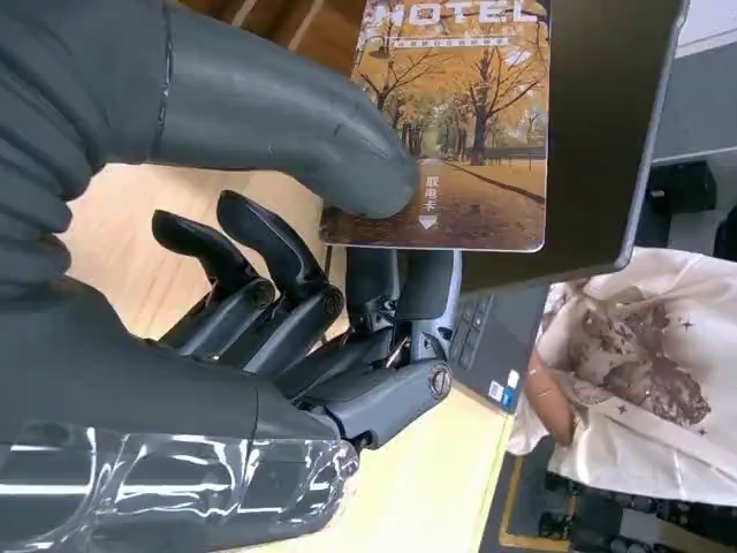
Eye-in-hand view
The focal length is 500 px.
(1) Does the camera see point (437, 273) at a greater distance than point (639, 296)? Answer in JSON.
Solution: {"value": false}
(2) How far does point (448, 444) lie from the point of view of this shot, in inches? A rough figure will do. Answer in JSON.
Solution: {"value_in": 19}
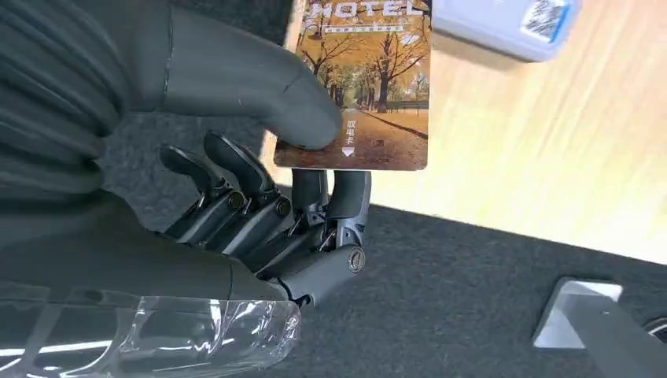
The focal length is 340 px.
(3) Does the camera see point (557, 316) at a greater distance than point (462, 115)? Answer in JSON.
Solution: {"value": true}
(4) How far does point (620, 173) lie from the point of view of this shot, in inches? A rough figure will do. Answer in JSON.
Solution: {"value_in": 11}
